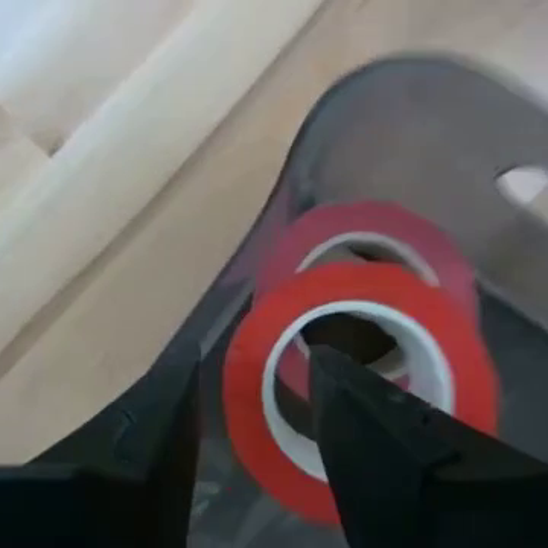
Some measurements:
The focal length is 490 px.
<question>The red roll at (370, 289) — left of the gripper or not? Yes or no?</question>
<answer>No</answer>
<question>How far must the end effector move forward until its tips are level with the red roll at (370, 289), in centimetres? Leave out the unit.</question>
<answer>1.8</answer>
